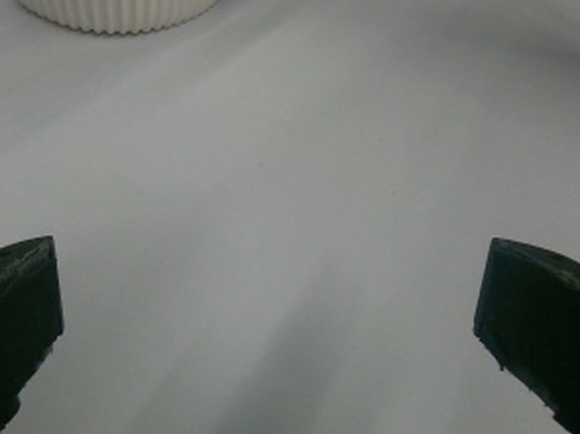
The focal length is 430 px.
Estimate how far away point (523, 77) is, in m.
0.29
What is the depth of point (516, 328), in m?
0.08
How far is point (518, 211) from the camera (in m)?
0.21
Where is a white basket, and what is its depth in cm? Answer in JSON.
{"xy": [101, 10], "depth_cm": 23.6}
